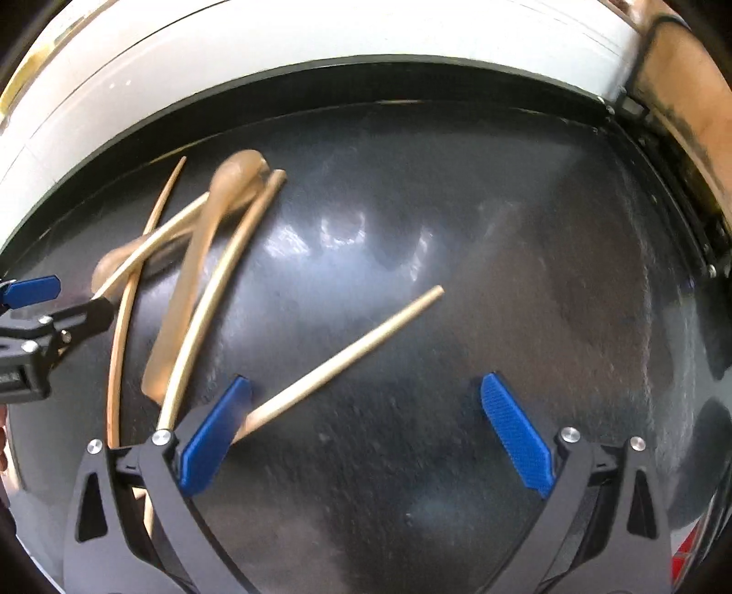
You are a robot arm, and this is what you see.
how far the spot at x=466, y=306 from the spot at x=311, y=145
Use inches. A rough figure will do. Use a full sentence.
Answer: The real-world distance between the spot at x=466, y=306 and the spot at x=311, y=145 is approximately 5 inches.
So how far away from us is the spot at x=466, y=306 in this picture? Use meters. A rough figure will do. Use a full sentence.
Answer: The distance from the camera to the spot at x=466, y=306 is 0.13 meters.
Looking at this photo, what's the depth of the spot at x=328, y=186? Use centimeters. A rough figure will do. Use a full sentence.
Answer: The range from the camera to the spot at x=328, y=186 is 15 centimeters.
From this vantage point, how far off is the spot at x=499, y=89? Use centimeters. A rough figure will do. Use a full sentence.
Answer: The spot at x=499, y=89 sits 16 centimeters from the camera.
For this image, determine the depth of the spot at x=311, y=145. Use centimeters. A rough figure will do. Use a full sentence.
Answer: The depth of the spot at x=311, y=145 is 17 centimeters.
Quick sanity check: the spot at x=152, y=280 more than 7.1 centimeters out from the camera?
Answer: Yep.
